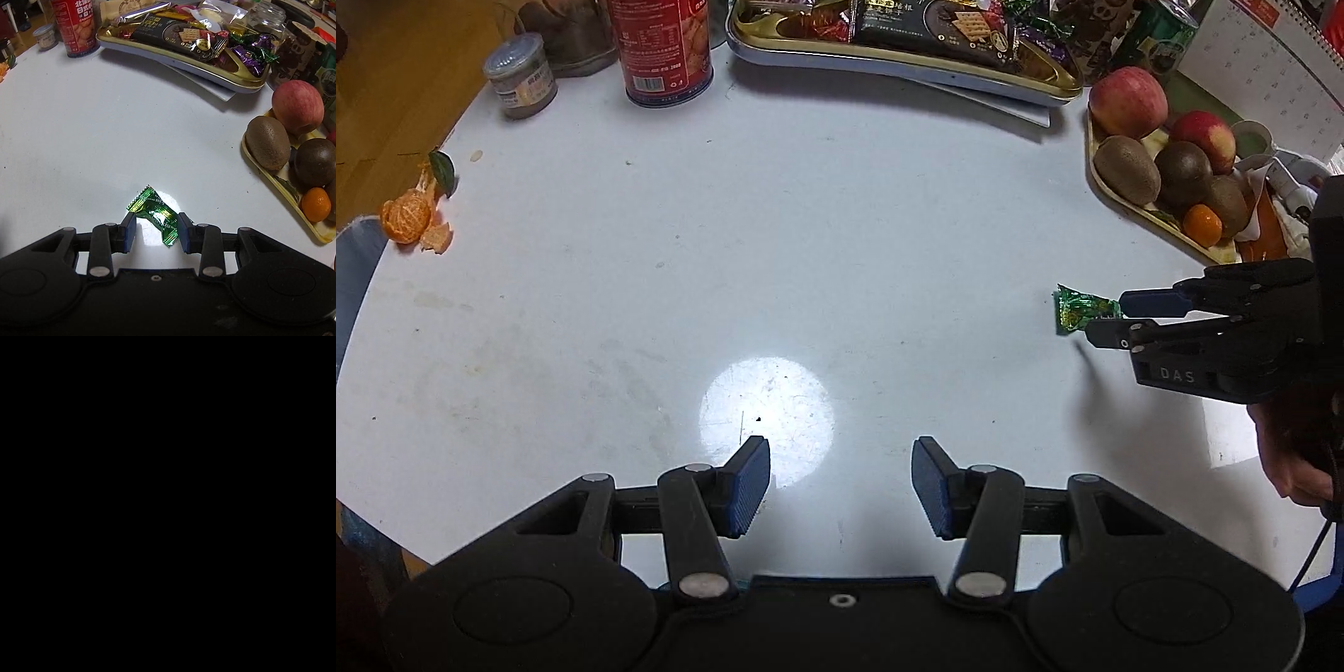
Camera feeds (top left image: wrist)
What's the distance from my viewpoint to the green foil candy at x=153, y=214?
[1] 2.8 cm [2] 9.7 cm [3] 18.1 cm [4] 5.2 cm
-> [3] 18.1 cm
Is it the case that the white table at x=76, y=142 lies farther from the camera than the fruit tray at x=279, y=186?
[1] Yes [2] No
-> [1] Yes
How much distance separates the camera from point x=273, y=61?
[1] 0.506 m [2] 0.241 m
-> [2] 0.241 m
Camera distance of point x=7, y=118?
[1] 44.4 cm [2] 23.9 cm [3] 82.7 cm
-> [2] 23.9 cm
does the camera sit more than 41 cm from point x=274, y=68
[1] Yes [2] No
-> [2] No
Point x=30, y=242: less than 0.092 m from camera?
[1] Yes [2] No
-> [2] No
